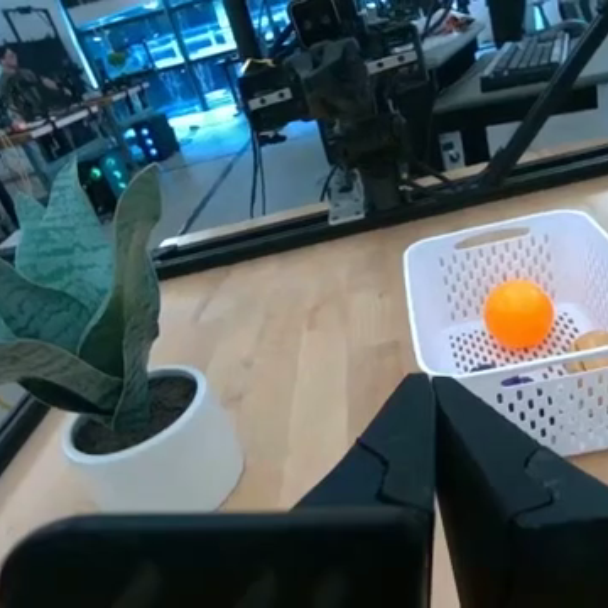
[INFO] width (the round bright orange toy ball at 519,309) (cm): 5.2
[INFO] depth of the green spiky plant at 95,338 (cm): 30.7
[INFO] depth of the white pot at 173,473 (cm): 34.1
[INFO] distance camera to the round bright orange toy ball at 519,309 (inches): 16.2
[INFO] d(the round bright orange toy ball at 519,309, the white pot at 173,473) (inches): 10.4
